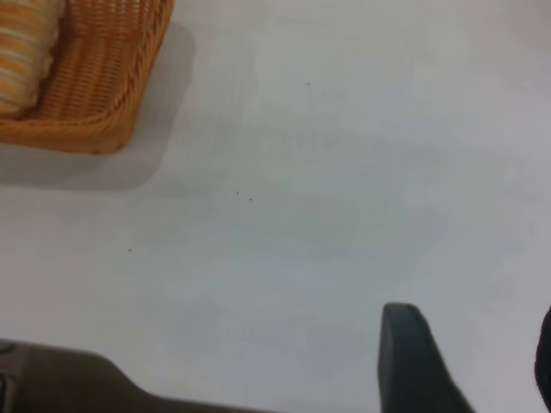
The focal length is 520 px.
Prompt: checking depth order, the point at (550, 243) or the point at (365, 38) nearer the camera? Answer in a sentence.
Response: That's the point at (550, 243).

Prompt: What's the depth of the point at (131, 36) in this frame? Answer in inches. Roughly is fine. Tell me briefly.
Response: About 20 in.

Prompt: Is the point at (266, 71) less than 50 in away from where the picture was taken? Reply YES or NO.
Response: YES

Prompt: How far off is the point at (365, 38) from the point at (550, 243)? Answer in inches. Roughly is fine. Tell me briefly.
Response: Just about 10 in.

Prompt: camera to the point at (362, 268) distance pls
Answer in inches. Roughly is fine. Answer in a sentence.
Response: That's 17 in.

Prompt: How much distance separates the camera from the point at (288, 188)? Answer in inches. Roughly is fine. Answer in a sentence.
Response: That's 18 in.

